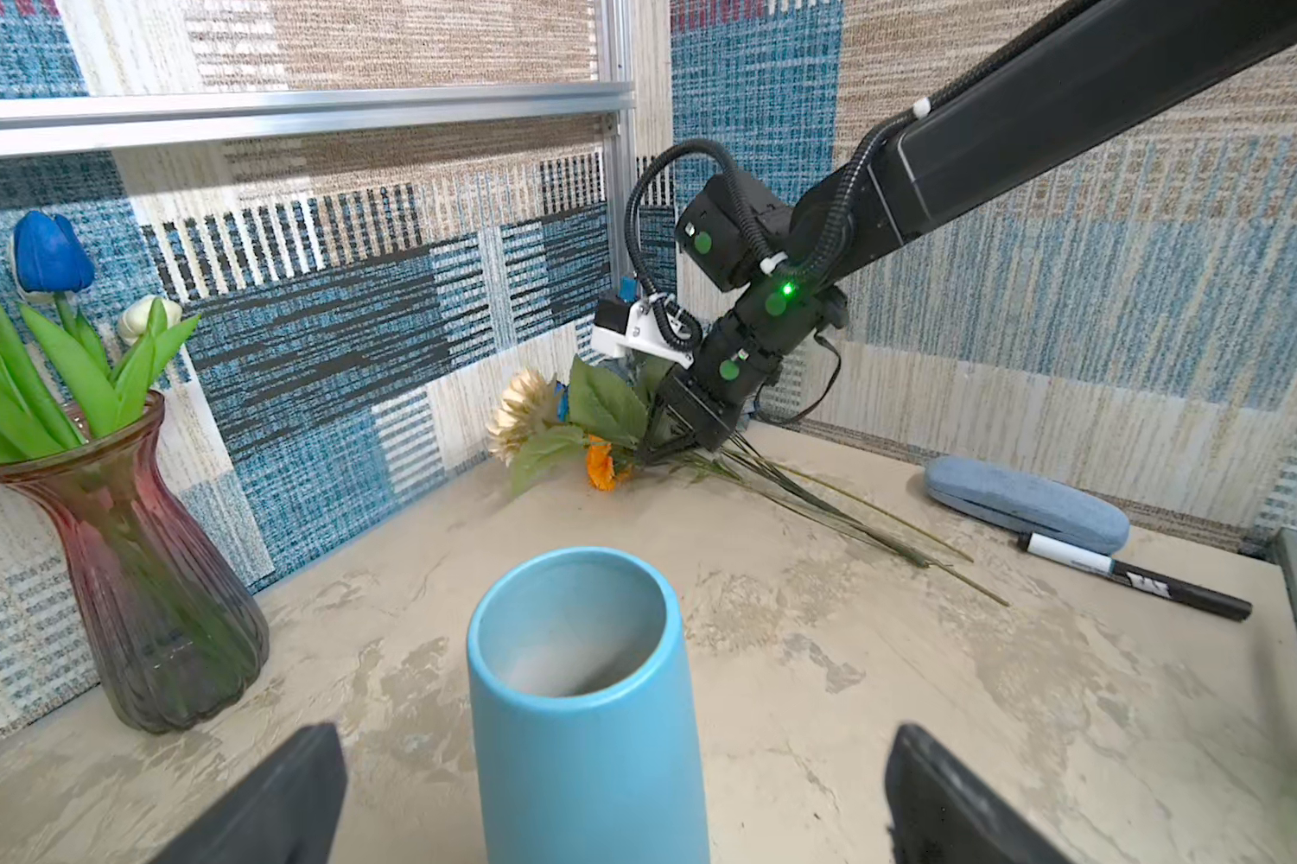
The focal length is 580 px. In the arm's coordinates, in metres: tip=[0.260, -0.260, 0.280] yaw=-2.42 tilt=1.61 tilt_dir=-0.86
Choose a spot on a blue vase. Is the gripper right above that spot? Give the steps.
Blue vase: at (582, 733)
Where the gripper would land: below the image
Error right in the image ~ -0.010 m
Error up in the image ~ 0.050 m
Image right, in the arm's axes = (cos(yaw), sin(yaw)) = (cos(-2.42), sin(-2.42)) = (-0.751, -0.661)
Image up, in the arm's axes = (-sin(yaw), cos(yaw)) = (0.661, -0.751)
Move = error right * image right + error up * image up = -0.010 * (-0.751, -0.661) + 0.050 * (0.661, -0.751) = (0.041, -0.031) m
Target = tip + move = (0.260, -0.260) + (0.041, -0.031) = (0.301, -0.291) m
Length of the move = sqrt(0.041**2 + (-0.031)**2) = 0.051 m
Lined up (within 0.02 m)? 0.051 >= 0.02, so no
